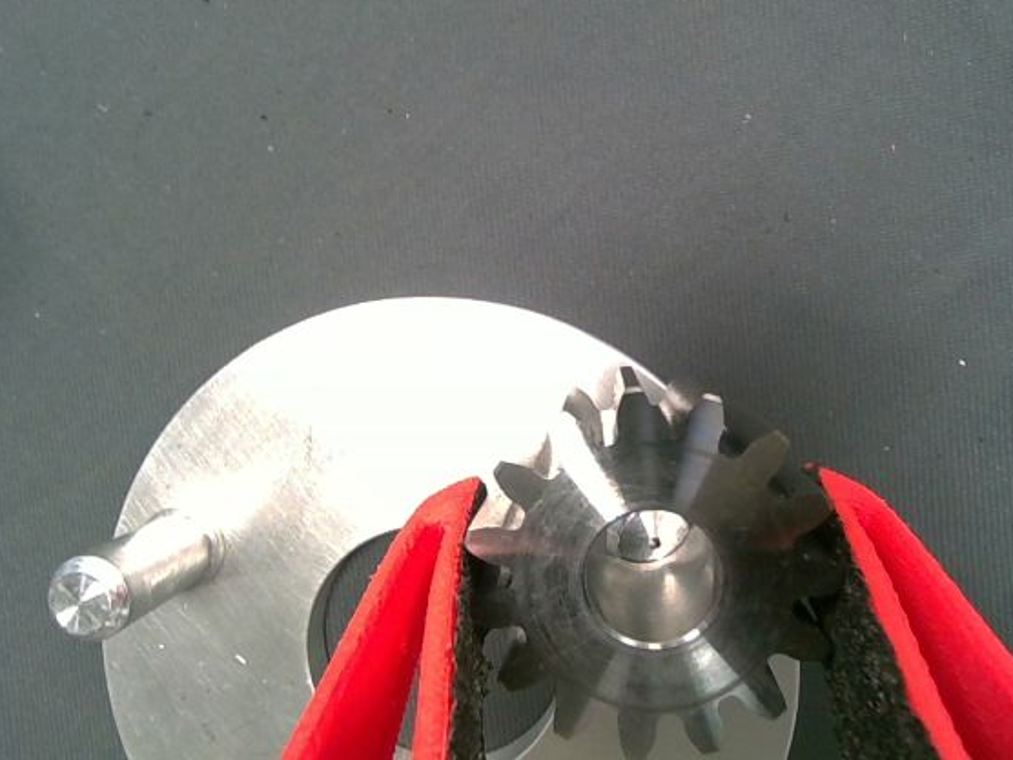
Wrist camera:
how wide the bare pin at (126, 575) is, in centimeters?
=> 1.3 centimeters
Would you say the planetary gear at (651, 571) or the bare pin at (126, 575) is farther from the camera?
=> The bare pin
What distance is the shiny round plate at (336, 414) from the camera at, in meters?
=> 0.130 meters
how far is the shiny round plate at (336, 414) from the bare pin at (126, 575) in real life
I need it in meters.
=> 0.041 meters
